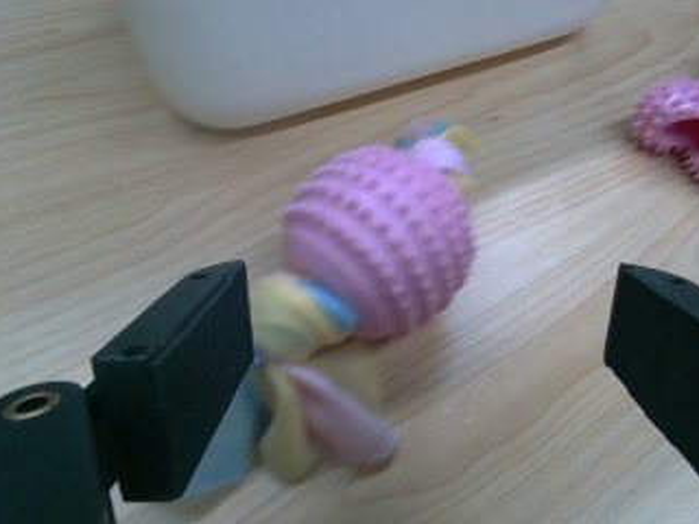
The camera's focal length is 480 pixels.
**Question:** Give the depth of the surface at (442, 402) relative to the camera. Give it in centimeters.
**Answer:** 14.7 cm

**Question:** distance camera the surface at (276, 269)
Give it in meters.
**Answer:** 0.176 m

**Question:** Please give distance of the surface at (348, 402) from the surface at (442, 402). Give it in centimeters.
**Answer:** 3.8 cm

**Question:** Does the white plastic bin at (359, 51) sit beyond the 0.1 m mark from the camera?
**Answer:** yes

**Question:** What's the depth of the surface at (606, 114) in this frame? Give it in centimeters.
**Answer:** 22.7 cm

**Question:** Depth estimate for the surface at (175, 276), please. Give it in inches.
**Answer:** 6.9 in

